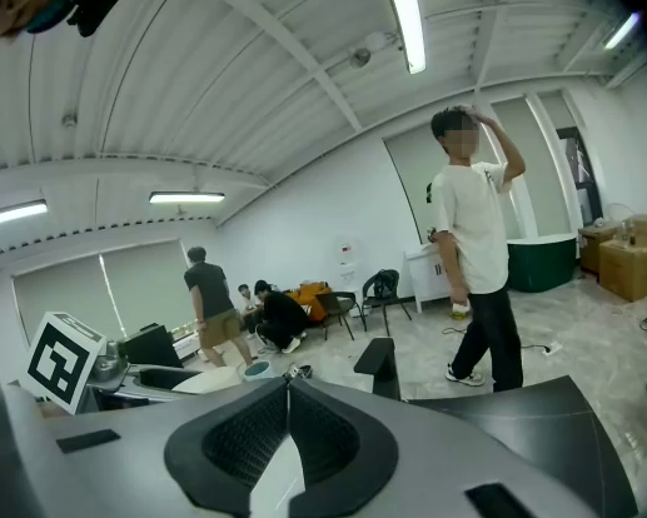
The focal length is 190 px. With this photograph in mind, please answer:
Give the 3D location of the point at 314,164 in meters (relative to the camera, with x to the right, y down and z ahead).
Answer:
(-0.111, -1.506, 2.911)

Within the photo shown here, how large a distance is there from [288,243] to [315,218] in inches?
25.81

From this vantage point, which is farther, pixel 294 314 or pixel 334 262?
pixel 334 262

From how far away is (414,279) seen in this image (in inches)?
87.12

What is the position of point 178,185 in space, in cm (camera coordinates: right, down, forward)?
(-200.6, -111.1, 217.8)

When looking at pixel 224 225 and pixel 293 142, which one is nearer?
pixel 293 142

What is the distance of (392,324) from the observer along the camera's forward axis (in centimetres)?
214.4

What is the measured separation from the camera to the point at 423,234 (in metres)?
2.556

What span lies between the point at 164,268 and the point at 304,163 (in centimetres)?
312.3

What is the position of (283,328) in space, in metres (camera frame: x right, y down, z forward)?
(-0.469, 0.828, 2.119)

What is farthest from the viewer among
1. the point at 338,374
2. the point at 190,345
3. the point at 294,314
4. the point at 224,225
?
the point at 224,225

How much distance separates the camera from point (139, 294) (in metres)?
2.333

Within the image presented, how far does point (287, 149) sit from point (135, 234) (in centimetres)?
289.1

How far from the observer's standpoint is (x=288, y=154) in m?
2.714

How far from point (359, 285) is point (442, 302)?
1.125 m

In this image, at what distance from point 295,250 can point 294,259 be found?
154 mm

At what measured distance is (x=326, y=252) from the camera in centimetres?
301.4

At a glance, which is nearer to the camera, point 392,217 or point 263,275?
point 392,217

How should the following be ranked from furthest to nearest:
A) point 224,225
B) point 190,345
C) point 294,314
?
point 224,225, point 190,345, point 294,314

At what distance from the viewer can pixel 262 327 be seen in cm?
210.7

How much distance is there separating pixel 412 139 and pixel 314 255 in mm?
2264

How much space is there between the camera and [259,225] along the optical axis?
3433 mm

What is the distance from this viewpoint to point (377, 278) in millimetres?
2260
